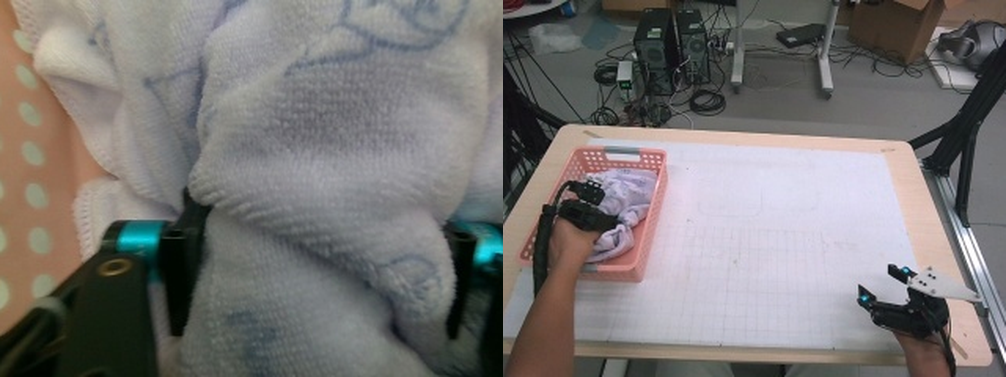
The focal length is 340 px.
What's the distance to the towel located at [329, 142] from the camera position?
1. 3.2 centimeters
2. 6.7 centimeters
3. 14.1 centimeters
Answer: 2. 6.7 centimeters
Tell me the distance from the camera to the spot at [235, 87].
1. 26.7 centimeters
2. 3.9 centimeters
3. 7.4 centimeters
4. 14.1 centimeters
Answer: 3. 7.4 centimeters
Depth reading at the spot at [160, 230]?
1. 4.2 centimeters
2. 2.2 centimeters
3. 8.2 centimeters
Answer: 3. 8.2 centimeters
How far is the spot at [328, 133] from me, looking through this camera?
1. 6.7 centimeters
2. 18.7 centimeters
3. 13.3 centimeters
4. 9.4 centimeters
Answer: 1. 6.7 centimeters
